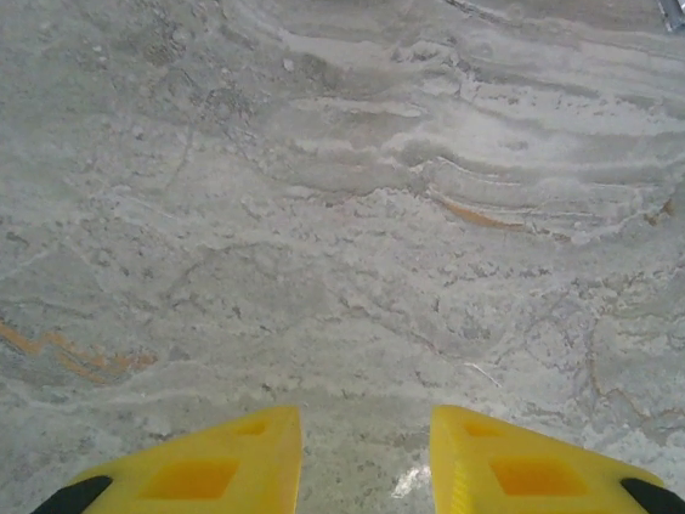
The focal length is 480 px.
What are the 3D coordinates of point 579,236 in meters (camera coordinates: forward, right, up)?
(0.128, 0.065, 0.006)

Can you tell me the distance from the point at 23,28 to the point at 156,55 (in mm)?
26

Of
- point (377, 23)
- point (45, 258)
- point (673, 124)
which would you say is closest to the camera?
point (45, 258)

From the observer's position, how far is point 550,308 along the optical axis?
0.409 ft

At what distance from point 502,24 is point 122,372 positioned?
12.8cm

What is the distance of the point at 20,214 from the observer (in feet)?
0.321

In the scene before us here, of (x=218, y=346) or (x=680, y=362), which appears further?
(x=680, y=362)

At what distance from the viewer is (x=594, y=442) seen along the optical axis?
0.410 ft

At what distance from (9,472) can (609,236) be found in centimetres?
15.2

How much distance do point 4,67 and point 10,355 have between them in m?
0.059

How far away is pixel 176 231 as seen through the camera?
105mm

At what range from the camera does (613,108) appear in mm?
134

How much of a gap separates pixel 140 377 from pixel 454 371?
0.072 meters

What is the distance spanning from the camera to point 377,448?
0.111 meters

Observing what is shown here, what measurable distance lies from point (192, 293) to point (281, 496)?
0.155ft

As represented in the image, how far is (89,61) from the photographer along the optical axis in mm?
103

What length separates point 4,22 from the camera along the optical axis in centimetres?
9.9

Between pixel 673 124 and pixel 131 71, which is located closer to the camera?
pixel 131 71

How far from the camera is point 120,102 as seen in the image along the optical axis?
104 millimetres

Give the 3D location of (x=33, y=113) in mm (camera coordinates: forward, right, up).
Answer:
(100, -64, 30)

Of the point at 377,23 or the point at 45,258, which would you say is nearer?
the point at 45,258

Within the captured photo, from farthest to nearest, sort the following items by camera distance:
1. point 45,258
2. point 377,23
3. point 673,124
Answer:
point 673,124 > point 377,23 > point 45,258

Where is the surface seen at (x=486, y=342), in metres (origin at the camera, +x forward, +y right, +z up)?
(0.120, 0.036, -0.022)
